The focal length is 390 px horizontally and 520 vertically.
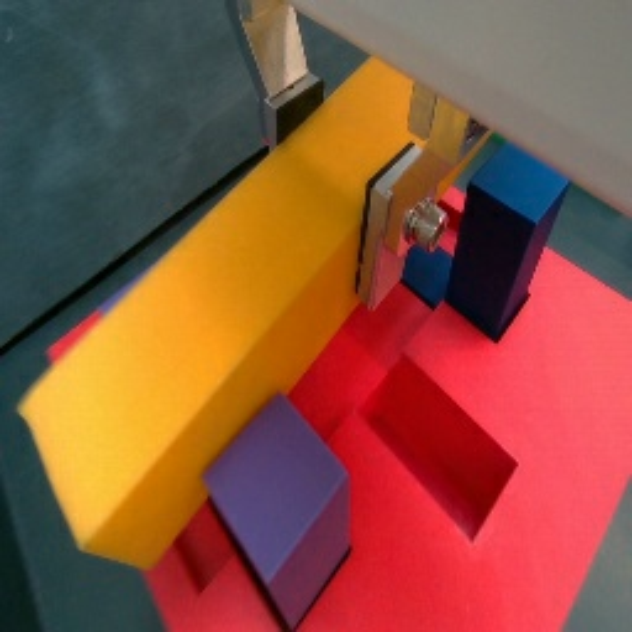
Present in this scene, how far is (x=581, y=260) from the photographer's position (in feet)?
0.914

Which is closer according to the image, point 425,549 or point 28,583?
point 425,549

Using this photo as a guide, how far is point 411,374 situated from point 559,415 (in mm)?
64

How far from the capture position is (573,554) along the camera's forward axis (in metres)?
0.140

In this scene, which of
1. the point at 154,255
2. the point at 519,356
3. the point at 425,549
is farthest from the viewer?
the point at 154,255

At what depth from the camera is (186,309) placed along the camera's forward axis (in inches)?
3.95

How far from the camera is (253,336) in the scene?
9.7 cm

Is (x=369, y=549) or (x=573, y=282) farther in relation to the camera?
(x=573, y=282)

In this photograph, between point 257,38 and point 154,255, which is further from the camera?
point 154,255

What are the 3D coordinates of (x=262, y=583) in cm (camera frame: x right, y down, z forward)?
(-1.8, 7.6, 14.7)

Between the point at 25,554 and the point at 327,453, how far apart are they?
7.81 inches

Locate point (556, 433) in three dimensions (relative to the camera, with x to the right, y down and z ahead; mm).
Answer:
(106, 37, 163)

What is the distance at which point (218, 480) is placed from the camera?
0.106m

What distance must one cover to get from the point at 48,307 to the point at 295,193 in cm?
25.5

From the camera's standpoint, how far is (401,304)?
0.215 metres

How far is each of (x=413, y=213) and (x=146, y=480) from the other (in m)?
0.083

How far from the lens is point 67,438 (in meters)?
0.087

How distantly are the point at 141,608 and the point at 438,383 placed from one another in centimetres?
16.6

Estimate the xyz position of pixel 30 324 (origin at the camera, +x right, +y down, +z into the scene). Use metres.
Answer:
(-0.212, 0.003, 0.293)

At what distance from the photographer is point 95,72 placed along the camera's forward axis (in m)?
0.301

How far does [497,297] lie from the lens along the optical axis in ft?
0.576

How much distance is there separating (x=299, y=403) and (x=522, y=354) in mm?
108

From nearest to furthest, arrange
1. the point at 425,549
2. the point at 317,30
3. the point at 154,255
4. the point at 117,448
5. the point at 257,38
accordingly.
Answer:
the point at 117,448
the point at 257,38
the point at 425,549
the point at 154,255
the point at 317,30
